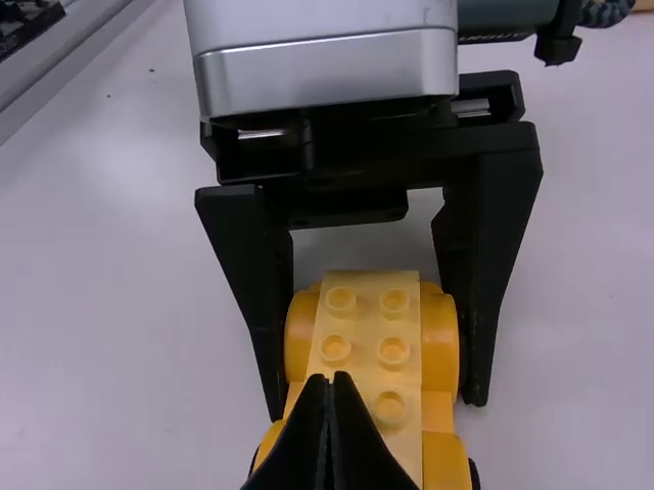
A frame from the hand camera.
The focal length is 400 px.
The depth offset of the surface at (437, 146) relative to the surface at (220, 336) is -5.2 cm.
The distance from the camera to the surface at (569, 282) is 16.1 cm.
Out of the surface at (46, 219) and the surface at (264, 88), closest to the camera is the surface at (264, 88).
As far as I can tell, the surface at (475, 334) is 12.0 cm from the camera.
